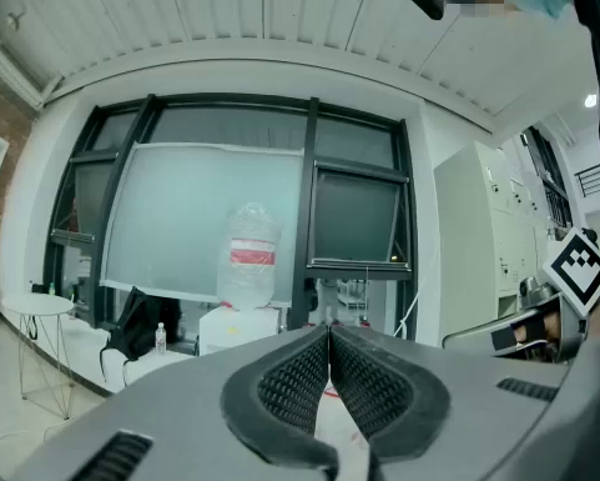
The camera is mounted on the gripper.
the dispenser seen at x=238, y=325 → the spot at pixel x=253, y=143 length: 1632mm
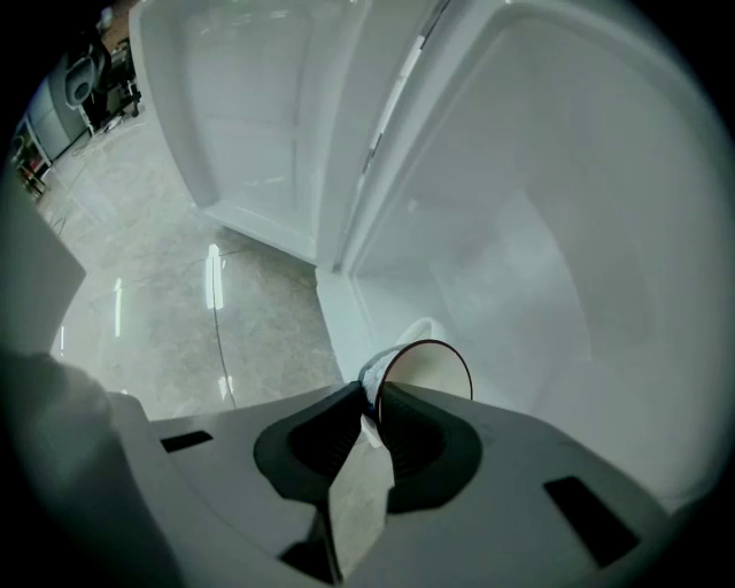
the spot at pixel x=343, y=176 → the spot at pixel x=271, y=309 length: 238mm
